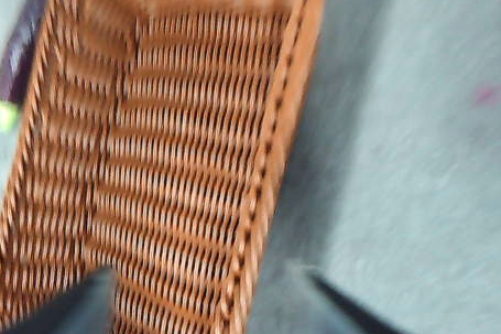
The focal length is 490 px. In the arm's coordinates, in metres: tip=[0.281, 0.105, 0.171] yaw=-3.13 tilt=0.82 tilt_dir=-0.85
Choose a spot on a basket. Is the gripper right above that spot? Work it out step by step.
Basket: at (170, 170)
Spot straight below the gripper: (215, 298)
Offset right in the picture ≈ -0.123 m
Offset up in the picture ≈ 0.075 m
Picture right, in the arm's axes = (cos(yaw), sin(yaw)) = (cos(-3.13), sin(-3.13)) = (-1.000, -0.012)
Picture up, in the arm's axes = (-sin(yaw), cos(yaw)) = (0.012, -1.000)
Move = offset right * picture right + offset up * picture up = -0.123 * (-1.000, -0.012) + 0.075 * (0.012, -1.000) = (0.124, -0.074) m
Goal = tip + move = (0.281, 0.105) + (0.124, -0.074) = (0.405, 0.031) m
Distance to move = sqrt(0.124^2 + (-0.074)^2) = 0.144 m
Lined up (within 0.02 m)? 0.144 >= 0.02, so no
